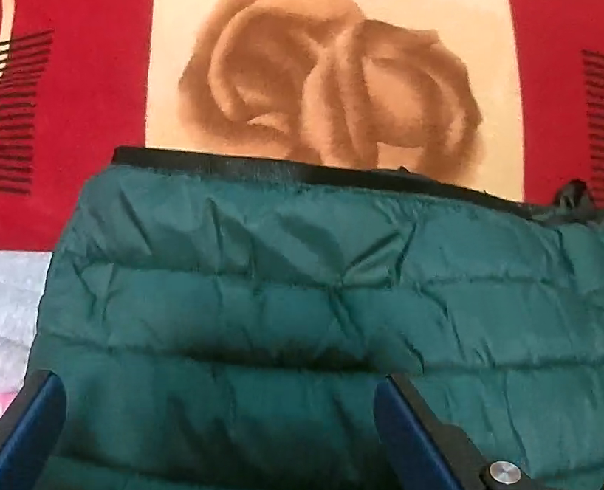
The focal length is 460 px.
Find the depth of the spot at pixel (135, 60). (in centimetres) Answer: ~27.8 centimetres
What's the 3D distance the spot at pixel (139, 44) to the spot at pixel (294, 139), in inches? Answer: ~4.9 inches
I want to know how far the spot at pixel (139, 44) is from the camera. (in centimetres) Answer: ~27.8 centimetres
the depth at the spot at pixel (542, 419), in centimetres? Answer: ~16.3 centimetres
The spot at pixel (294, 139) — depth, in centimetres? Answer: ~28.9 centimetres
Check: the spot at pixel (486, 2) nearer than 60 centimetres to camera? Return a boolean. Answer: True
